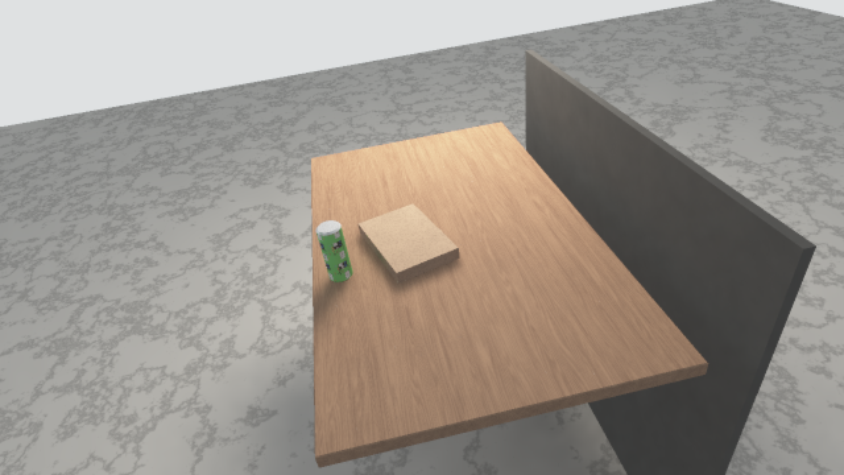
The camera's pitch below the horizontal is 35 degrees.
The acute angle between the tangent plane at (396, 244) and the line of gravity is 90 degrees.
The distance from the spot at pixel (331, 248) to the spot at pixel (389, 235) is 0.175 m.
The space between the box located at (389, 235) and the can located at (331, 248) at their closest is 0.069 m.
